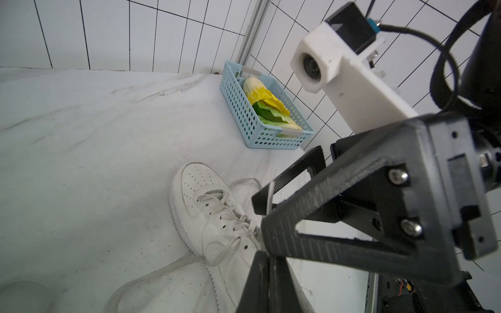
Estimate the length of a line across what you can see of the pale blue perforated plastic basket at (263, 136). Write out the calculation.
Real span ≈ 30.2 cm
Edge pixels: (225, 65), (290, 149)
Span in the image = √((290 - 225)² + (149 - 65)²) = 106 px
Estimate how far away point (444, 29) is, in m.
0.380
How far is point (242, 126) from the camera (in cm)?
45.7
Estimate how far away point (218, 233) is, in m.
0.202
